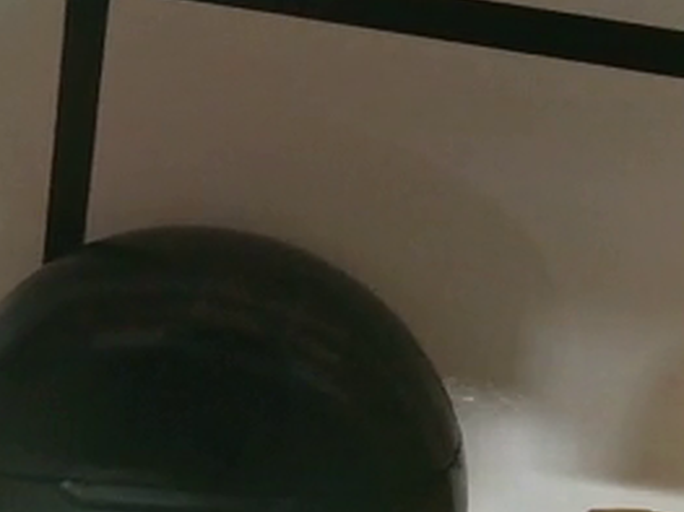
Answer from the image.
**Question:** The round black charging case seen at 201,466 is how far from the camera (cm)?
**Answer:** Close to 8.9 cm.

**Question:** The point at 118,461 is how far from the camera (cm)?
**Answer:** Close to 8.9 cm.

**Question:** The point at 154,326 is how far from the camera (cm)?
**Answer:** Close to 8.8 cm.

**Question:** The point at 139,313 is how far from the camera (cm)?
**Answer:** Close to 8.9 cm.

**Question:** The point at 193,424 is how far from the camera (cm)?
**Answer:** Close to 8.9 cm.

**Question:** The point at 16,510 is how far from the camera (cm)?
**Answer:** Close to 9.1 cm.

